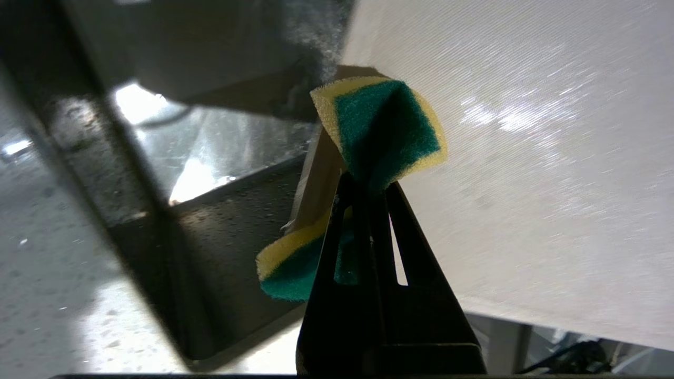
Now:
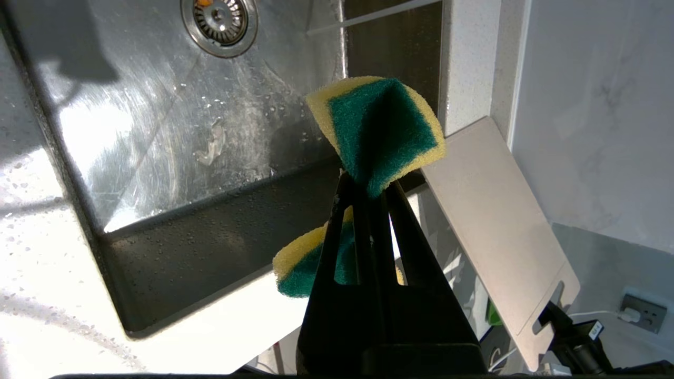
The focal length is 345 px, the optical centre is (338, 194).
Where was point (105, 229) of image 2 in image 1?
[170, 202]
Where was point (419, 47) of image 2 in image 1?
out of view
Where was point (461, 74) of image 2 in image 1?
out of view
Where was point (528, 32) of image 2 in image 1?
out of view
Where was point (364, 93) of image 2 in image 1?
moved
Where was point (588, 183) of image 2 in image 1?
out of view
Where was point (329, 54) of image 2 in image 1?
out of view
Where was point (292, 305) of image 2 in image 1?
hidden
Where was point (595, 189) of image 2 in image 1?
out of view
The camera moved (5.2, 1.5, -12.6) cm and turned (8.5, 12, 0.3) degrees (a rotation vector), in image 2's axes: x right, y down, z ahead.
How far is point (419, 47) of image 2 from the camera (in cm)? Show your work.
Same point in image 1: out of view, so can't triangulate
Depth by eye ≈ 56.1 cm
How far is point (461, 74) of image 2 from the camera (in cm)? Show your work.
Same point in image 1: out of view, so can't triangulate
Depth by eye ≈ 56.2 cm
